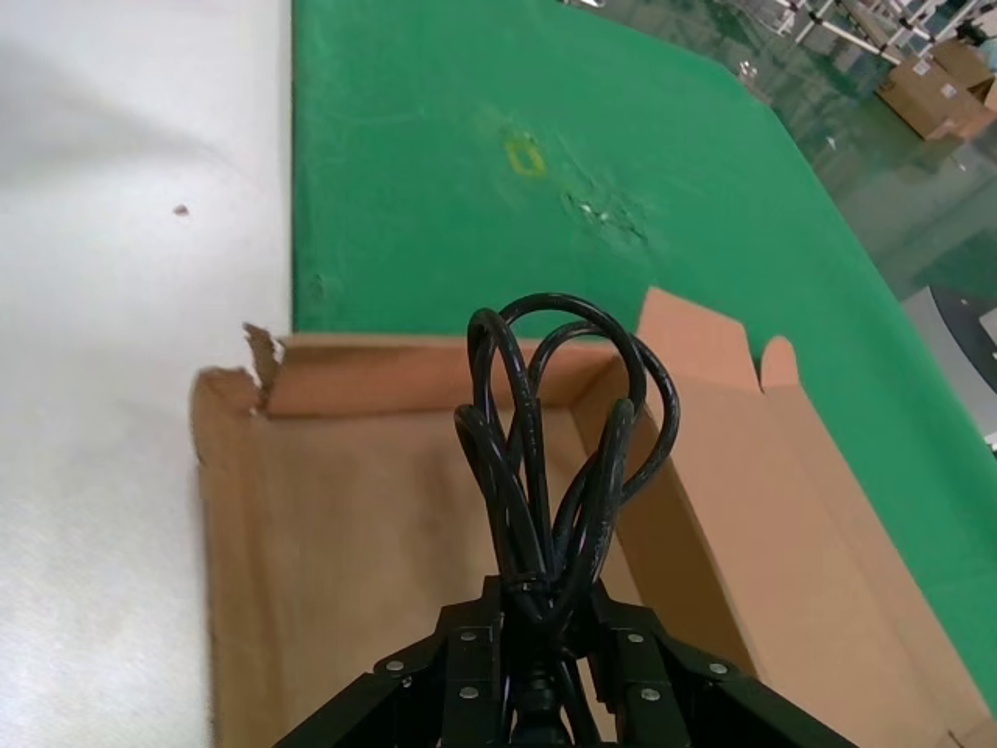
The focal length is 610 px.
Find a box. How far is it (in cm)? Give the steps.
Location: (929, 100)
Edges: (896, 66), (957, 128)
Size in pixels = sqrt((957 - 896)**2 + (128 - 66)**2) = 87 px
Real size ~ 56.8 cm
Depth = focal length * real size / size in pixels = 610 * 56.8 / 87 = 398.3 cm
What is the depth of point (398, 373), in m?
0.274
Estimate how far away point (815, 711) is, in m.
0.274
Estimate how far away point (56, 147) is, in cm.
31.4
